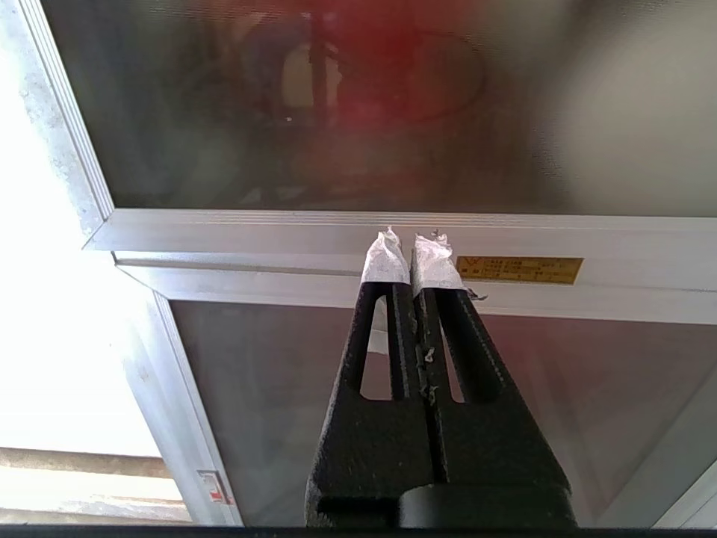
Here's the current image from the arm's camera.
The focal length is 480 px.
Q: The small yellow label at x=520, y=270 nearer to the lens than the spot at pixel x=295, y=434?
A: yes
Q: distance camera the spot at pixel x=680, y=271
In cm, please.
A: Estimated at 32.2 cm.
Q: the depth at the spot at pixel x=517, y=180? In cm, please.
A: The depth is 30.3 cm.
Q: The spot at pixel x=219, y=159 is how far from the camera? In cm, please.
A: Around 31.4 cm.
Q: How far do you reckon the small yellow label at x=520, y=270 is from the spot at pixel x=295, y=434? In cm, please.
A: ~30.5 cm
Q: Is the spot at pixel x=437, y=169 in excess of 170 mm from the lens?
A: yes
